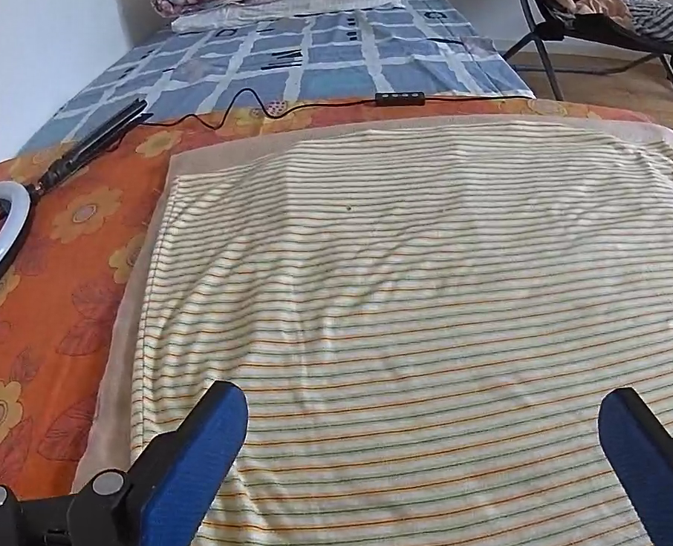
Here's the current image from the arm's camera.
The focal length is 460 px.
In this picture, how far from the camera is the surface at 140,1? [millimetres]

1187

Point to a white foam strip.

Not in frame

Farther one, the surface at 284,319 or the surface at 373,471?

surface at 284,319

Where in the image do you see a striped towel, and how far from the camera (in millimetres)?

440,329, 305 millimeters

